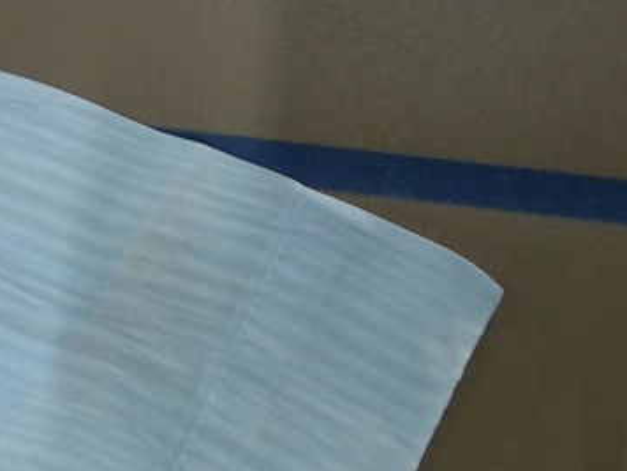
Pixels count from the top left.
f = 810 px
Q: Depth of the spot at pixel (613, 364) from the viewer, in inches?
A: 7.2 in
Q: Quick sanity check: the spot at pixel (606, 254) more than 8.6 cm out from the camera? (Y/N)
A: Y
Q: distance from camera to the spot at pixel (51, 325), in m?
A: 0.191 m
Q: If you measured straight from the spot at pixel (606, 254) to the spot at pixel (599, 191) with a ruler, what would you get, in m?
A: 0.014 m
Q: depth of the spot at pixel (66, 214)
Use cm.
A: 19.1 cm
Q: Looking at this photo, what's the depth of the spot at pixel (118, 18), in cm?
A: 19.0 cm
